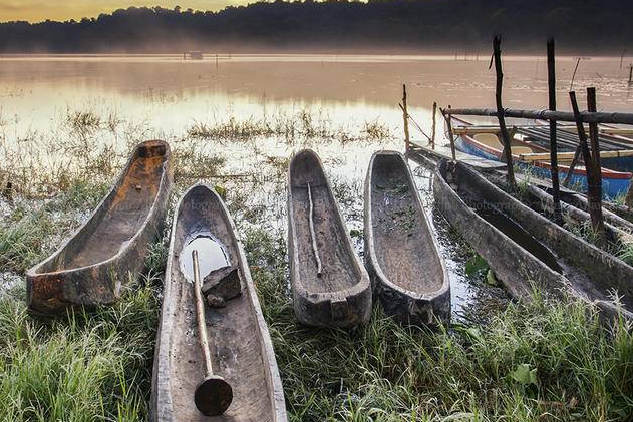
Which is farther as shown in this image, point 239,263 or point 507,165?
point 507,165

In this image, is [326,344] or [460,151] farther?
[460,151]

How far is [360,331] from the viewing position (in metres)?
4.04

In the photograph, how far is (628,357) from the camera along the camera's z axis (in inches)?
126

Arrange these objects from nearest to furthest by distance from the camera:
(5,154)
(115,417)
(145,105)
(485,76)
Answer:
(115,417) < (5,154) < (145,105) < (485,76)

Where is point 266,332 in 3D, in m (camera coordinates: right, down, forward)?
(-0.35, 0.83, 3.33)

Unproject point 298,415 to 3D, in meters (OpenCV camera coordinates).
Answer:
(-0.12, 1.35, 3.21)

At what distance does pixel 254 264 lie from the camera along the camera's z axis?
541cm

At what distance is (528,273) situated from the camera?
4.57m

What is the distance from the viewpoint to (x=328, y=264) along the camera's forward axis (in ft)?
17.4

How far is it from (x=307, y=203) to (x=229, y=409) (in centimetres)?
389

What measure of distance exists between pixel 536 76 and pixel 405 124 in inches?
1260

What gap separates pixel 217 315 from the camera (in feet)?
13.3

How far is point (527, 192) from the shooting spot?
6.88m

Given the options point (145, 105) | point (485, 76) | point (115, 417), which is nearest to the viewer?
point (115, 417)

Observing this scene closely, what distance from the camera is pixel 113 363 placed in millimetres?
3352

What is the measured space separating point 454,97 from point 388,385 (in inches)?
775

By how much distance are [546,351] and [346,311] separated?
1.49 metres

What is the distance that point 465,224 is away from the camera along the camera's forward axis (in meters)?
6.12

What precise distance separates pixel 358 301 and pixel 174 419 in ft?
5.68

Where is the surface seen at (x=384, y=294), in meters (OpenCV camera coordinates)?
(0.58, 0.70, 4.12)

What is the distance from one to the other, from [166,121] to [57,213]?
27.0 feet
